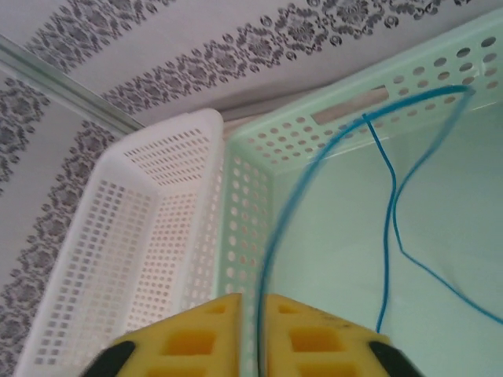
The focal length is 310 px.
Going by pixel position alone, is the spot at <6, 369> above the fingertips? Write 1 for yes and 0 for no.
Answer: 0
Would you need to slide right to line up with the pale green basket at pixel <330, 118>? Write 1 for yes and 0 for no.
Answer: 1
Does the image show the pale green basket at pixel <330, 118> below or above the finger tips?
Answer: above
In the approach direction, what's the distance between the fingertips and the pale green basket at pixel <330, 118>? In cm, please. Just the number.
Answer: 22.1
